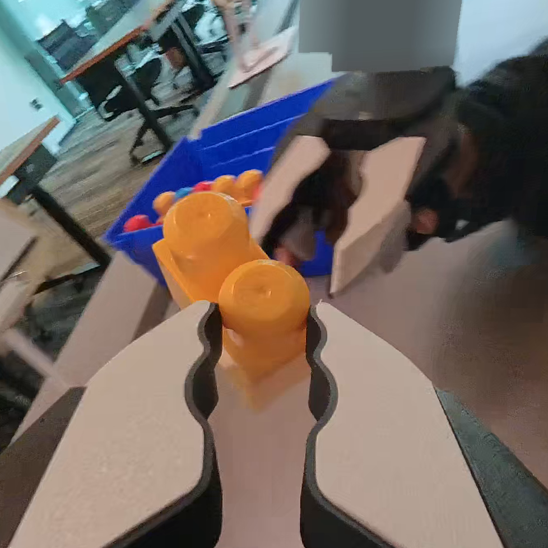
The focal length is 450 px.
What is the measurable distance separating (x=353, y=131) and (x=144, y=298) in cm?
42.7

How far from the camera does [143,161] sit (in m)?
3.739

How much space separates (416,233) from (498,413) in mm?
124

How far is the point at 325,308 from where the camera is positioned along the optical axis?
123mm

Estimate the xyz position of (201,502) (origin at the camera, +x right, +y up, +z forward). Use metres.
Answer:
(-0.011, -0.036, 0.066)

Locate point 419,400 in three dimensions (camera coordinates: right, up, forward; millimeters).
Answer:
(29, -26, 89)

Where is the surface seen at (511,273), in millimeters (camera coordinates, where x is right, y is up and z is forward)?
(181, -3, 354)

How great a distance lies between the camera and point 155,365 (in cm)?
9.7

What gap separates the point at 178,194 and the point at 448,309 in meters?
0.328

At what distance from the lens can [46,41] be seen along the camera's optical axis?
11.476ft

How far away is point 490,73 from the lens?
12.47 inches

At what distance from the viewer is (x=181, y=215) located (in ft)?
0.470

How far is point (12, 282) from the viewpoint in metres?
0.378

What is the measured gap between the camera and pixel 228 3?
1058 mm

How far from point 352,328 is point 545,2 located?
2.379 feet

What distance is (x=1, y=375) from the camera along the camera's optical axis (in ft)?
4.829
